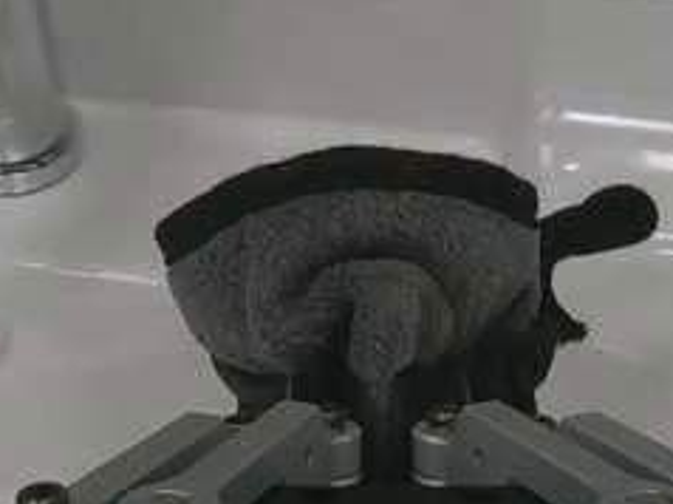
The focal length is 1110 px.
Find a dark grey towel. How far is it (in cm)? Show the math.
Position in the image: (371, 281)
Opposite edges: (367, 443), (419, 153)
Size in the image = √((419 − 367)² + (443 − 153)²) = 295 px
Real size ≈ 5.3 cm
Distance from the camera = focal length × real size / size in the image = 1110 × 5.3 / 295 = 19.9 cm
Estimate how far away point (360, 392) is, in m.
0.182
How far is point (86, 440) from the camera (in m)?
0.370
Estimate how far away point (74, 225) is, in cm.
37.4
